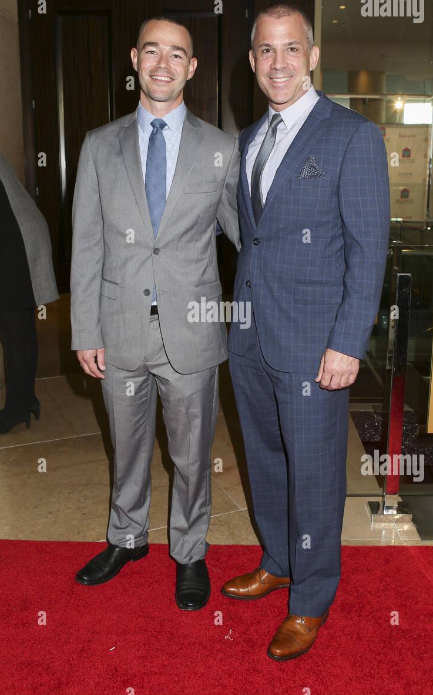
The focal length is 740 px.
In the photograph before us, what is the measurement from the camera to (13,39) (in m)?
5.01

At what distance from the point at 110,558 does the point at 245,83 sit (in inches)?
207

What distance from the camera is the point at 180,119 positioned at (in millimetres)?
2345

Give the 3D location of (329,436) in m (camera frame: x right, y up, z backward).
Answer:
(0.34, -0.27, -2.22)

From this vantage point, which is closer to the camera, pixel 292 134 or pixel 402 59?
pixel 292 134

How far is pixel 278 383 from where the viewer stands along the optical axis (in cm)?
222

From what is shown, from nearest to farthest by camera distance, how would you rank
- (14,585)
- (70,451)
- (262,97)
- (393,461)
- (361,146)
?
1. (361,146)
2. (14,585)
3. (393,461)
4. (70,451)
5. (262,97)

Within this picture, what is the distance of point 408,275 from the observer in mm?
3016

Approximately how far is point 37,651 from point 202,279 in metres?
1.26

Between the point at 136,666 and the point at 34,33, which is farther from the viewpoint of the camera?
the point at 34,33

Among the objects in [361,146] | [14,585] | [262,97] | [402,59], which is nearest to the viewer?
[361,146]

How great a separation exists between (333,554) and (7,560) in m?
1.31

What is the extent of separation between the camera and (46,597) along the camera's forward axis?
8.51ft

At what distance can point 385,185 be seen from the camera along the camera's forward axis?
2018 millimetres

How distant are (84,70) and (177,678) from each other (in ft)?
19.6

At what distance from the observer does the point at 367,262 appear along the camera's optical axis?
2018mm

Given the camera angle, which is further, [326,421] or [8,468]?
[8,468]

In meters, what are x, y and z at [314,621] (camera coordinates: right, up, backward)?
(0.31, -0.85, -2.31)

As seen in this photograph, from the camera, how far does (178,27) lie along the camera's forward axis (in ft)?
7.36

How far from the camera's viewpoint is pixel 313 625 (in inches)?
90.8

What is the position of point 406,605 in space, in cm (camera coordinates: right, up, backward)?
(65, -89, -255)

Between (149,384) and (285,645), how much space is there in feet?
3.07

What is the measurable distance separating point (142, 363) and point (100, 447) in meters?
1.70
